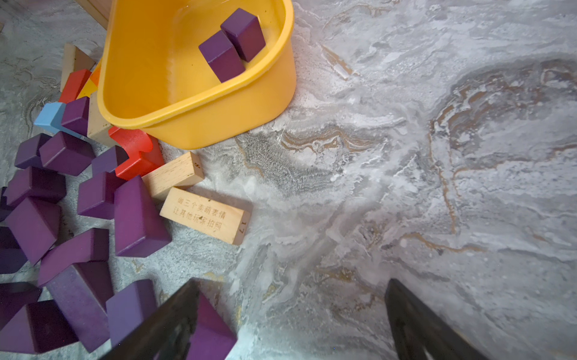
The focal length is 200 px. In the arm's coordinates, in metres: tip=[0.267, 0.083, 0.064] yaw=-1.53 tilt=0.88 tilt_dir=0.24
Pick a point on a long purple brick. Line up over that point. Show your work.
Long purple brick: pixel (81, 288)
Spot straight below the gripper: (306, 284)
Gap right in the image ≈ -0.183 m
Gap up in the image ≈ -0.007 m
Image right, in the arm's axes = (cos(yaw), sin(yaw)) = (cos(-1.53), sin(-1.53)) = (0.041, -0.999)
Image up, in the arm's axes = (-sin(yaw), cos(yaw)) = (0.999, 0.041)
Move = gap right * image right + gap up * image up = -0.183 * (0.041, -0.999) + (-0.007) * (0.999, 0.041) = (-0.014, 0.183) m
New position = tip + move = (0.267, 0.083) + (-0.014, 0.183) = (0.253, 0.266) m
Distance to move = sqrt((-0.014)^2 + 0.183^2) = 0.184 m
Already lined up (within 0.02 m)? 0.184 >= 0.02, so no
